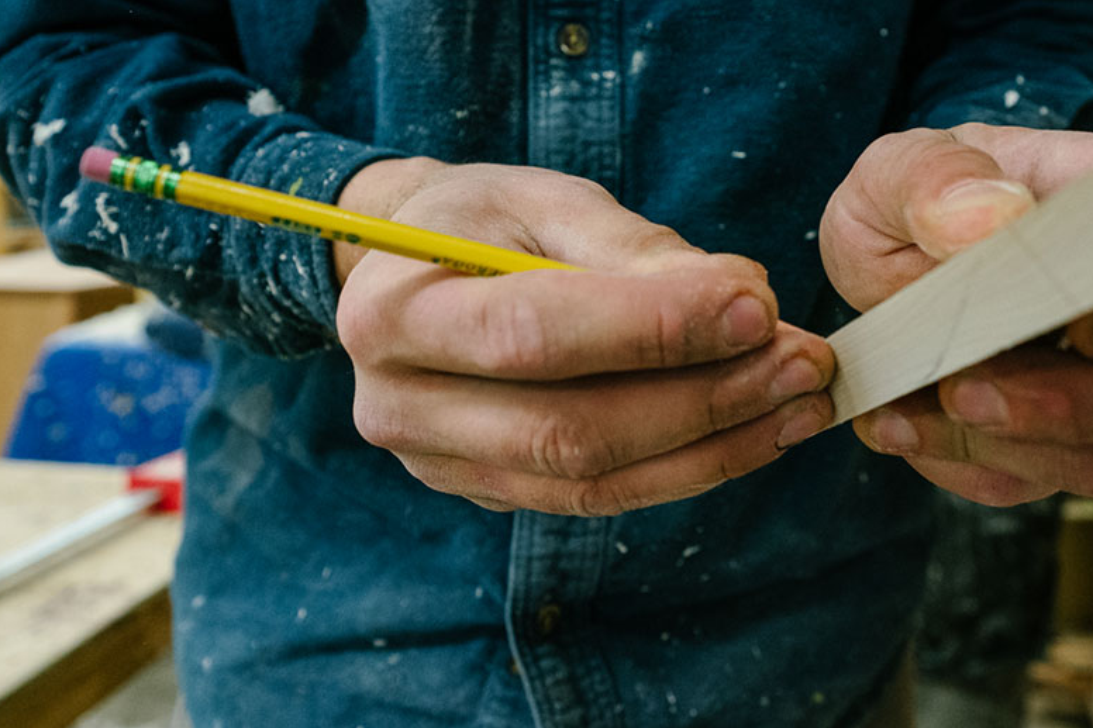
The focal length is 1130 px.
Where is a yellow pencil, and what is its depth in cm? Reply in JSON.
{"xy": [306, 213], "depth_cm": 30.8}
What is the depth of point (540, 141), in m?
0.397
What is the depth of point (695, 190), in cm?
39.0
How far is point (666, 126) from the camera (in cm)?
39.1
